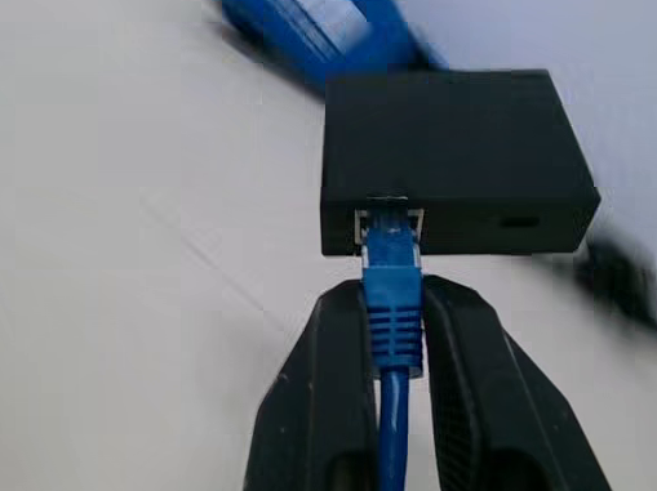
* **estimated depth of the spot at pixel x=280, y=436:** 6 cm
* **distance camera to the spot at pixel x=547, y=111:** 11 cm
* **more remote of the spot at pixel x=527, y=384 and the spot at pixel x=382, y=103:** the spot at pixel x=382, y=103
